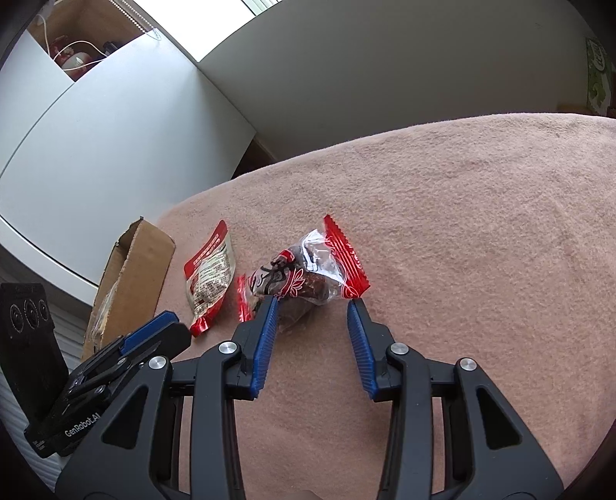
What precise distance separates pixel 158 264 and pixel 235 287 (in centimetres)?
15.6

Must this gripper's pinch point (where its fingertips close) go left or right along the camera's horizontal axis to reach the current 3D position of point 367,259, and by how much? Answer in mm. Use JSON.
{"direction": "right", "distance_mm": 32}

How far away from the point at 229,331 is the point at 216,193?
19.1cm

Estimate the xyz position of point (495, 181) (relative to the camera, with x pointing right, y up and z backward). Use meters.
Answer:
(0.114, 0.037, -0.108)

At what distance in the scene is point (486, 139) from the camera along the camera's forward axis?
0.12 meters

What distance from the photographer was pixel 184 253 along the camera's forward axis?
10.33 inches

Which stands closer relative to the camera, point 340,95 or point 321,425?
point 321,425

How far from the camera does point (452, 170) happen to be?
0.13m

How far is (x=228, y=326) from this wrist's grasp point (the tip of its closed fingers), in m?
0.08

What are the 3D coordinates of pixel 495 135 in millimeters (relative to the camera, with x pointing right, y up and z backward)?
(135, 78, -119)

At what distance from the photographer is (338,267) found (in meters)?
0.12

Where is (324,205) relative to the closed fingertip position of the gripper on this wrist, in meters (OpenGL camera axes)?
(0.010, 0.064, -0.044)

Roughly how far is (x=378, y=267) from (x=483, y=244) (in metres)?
0.06

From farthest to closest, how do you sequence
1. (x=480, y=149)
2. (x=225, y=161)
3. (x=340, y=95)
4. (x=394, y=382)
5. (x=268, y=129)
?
(x=268, y=129), (x=225, y=161), (x=340, y=95), (x=480, y=149), (x=394, y=382)

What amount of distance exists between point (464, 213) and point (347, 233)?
0.243 ft

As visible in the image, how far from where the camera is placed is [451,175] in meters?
0.13

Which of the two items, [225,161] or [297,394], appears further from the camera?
[225,161]

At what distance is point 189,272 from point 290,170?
0.15 m

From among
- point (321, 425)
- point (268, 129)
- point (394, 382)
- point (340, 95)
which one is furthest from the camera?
point (268, 129)

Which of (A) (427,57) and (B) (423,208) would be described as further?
(A) (427,57)

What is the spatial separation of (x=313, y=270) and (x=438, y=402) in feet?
0.30

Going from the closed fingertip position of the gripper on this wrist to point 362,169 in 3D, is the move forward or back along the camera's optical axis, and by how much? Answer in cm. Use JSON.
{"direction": "forward", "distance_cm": 4.3}

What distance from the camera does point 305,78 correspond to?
1.637 ft

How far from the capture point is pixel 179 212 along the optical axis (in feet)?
1.11

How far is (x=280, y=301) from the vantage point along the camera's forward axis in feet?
0.40

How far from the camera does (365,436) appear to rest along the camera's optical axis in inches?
3.29

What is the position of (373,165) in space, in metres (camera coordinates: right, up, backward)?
(0.049, 0.058, -0.168)
